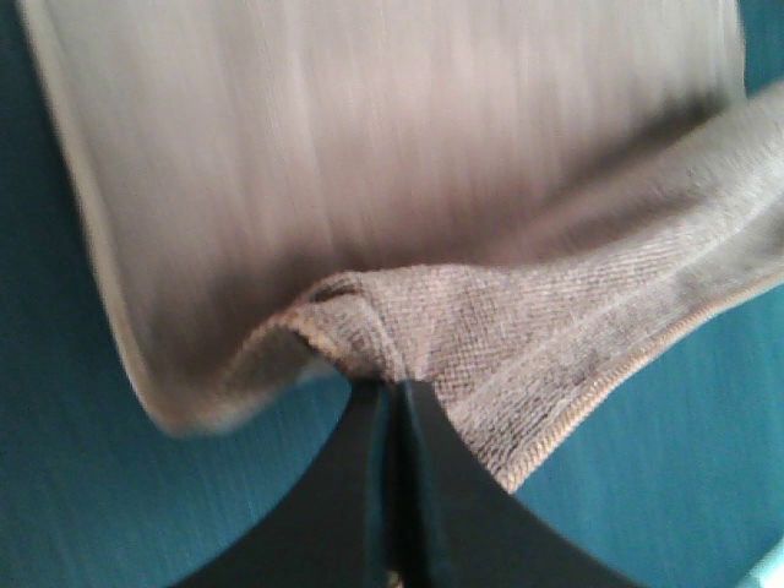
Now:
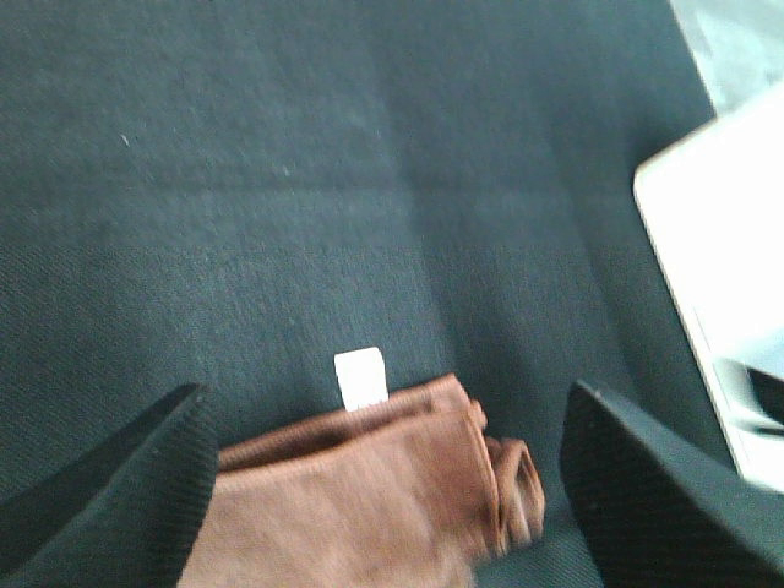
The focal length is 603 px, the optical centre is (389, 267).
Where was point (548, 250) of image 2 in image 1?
out of view
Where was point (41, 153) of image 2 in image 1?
out of view
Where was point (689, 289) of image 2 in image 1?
out of view
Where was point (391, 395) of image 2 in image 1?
out of view
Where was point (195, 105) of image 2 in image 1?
out of view
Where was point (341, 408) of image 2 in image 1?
out of view
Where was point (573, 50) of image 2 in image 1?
out of view
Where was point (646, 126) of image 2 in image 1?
out of view
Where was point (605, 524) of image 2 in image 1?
on the gripper
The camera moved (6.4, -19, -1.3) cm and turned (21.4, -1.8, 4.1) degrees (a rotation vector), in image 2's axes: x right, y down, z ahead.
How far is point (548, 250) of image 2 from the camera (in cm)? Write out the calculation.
Same point in image 1: out of view, so can't triangulate
Depth ≈ 44.1 cm
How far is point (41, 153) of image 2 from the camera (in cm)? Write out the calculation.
Same point in image 1: out of view, so can't triangulate
Depth ≈ 26.9 cm
